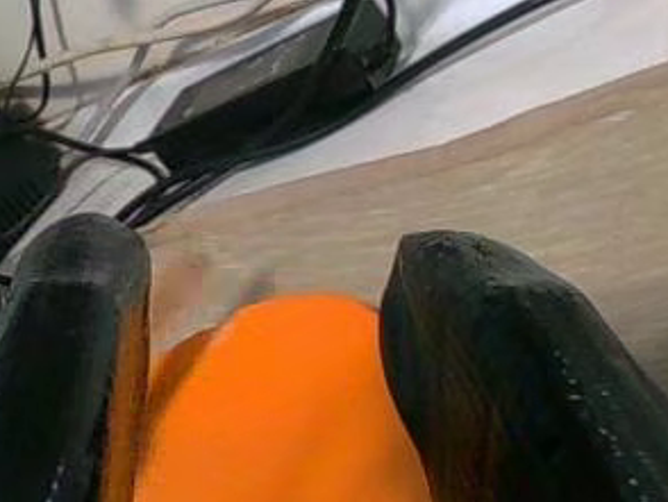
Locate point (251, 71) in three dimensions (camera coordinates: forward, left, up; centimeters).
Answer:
(46.3, 4.3, 9.3)

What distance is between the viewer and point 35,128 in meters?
0.564

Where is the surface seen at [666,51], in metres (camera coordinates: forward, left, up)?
(0.322, -0.112, 0.069)

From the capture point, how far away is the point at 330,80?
0.420m

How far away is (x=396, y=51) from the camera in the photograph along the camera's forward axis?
1.393 feet

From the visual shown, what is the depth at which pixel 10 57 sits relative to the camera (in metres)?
0.596

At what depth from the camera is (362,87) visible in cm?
41.8

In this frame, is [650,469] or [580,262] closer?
[650,469]

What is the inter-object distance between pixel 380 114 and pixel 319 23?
7.2cm

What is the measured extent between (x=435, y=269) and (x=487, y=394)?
20 mm

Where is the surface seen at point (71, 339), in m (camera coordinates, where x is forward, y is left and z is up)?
(0.068, 0.020, -0.007)

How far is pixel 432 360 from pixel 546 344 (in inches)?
0.68

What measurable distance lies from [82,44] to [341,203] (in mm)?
284

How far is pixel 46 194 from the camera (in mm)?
593

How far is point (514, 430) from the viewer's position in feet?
0.233

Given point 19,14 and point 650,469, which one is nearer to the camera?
point 650,469

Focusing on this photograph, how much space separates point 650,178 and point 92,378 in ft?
0.722

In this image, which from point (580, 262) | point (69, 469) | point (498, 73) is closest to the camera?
point (69, 469)

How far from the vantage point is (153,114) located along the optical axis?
1.754ft

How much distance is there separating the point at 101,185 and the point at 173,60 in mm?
94

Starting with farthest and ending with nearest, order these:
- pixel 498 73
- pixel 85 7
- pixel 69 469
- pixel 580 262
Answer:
pixel 85 7 > pixel 498 73 > pixel 580 262 > pixel 69 469

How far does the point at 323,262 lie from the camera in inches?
12.91
